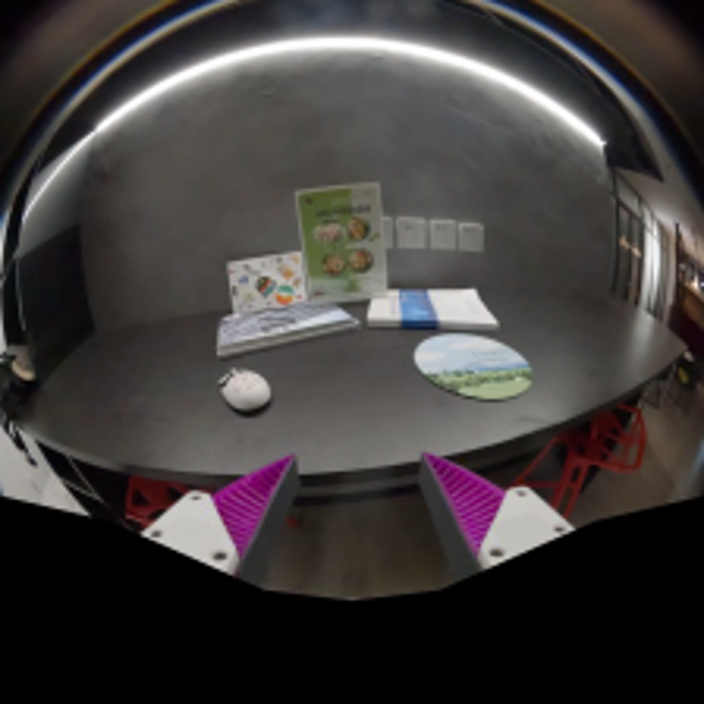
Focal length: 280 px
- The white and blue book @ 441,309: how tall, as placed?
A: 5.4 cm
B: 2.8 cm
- B
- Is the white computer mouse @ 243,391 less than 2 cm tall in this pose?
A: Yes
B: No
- B
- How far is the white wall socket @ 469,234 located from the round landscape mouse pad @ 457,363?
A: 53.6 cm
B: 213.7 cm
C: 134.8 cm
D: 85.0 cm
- A
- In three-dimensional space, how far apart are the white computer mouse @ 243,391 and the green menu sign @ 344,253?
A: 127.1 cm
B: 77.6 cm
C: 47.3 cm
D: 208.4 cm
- C
